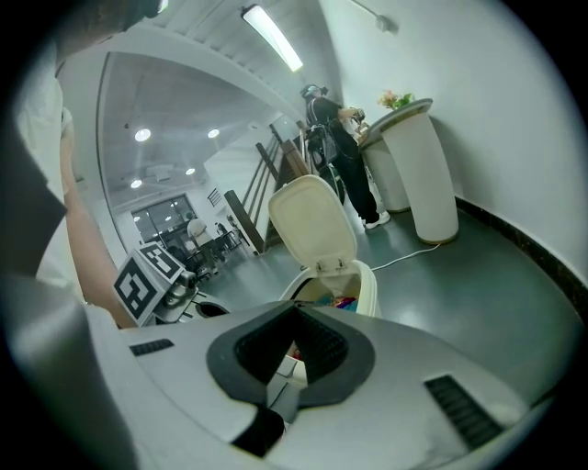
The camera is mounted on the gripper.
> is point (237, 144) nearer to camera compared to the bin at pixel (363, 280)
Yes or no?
no
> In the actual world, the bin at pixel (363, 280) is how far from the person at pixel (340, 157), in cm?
121.9
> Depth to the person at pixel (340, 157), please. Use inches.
45.0
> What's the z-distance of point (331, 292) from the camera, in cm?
43.1
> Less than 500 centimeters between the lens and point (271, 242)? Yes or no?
yes
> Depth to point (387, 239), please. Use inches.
41.7
